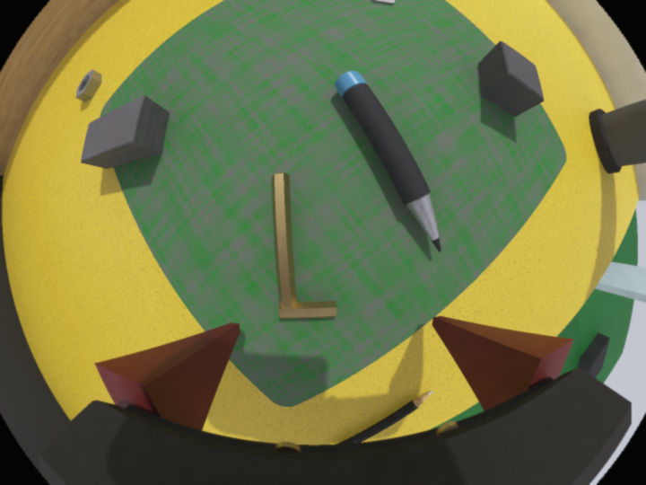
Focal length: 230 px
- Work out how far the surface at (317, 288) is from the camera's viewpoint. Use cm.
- About 12.6 cm.
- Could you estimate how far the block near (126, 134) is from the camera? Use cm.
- About 9.0 cm.
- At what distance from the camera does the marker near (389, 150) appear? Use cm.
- About 10.5 cm.
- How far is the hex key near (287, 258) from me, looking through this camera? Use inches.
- About 4.6 in.
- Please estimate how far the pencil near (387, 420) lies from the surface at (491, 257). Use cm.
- About 13.9 cm.
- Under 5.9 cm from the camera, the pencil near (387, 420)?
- No.
